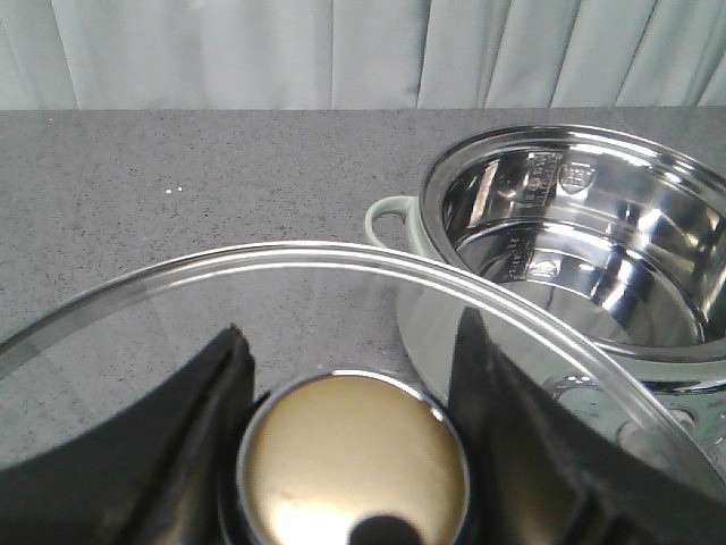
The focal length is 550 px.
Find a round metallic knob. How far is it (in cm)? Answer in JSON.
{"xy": [348, 451], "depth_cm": 9.6}
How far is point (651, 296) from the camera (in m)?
0.443
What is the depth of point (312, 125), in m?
0.712
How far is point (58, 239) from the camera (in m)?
0.524
